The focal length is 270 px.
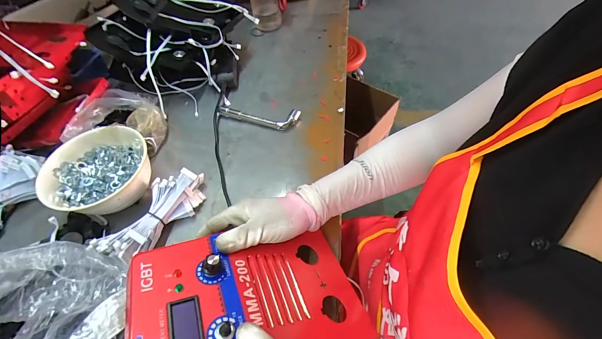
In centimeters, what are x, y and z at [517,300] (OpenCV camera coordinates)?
(13.6, 8.2, 17.1)

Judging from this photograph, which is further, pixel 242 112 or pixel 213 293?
pixel 242 112

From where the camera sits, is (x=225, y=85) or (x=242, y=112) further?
(x=225, y=85)

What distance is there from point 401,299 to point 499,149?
0.18 m

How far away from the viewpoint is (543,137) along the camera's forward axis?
18.3cm

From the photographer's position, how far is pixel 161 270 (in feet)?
0.84

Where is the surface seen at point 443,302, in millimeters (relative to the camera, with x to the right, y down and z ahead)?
(111, 103, 212)

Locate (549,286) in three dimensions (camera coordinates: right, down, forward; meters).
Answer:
(0.143, 0.067, 0.156)

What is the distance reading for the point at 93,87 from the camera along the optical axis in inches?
22.98

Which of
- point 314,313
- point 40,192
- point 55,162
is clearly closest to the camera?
point 314,313

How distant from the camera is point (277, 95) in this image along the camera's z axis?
0.58 meters

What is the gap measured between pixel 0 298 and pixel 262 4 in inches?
30.18

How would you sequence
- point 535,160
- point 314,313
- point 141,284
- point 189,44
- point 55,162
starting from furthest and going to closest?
point 189,44 → point 55,162 → point 314,313 → point 141,284 → point 535,160

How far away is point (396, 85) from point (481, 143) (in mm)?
1665

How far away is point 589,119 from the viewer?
16.0 centimetres

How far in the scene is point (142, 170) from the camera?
1.422 ft

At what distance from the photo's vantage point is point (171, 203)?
41.0 cm

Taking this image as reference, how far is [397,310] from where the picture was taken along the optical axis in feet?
0.96

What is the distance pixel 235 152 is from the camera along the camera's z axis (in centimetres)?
50.3

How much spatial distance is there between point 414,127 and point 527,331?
0.913ft

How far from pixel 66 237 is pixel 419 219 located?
48.5 cm

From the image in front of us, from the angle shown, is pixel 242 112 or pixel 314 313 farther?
pixel 242 112

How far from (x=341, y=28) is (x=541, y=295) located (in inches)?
28.68
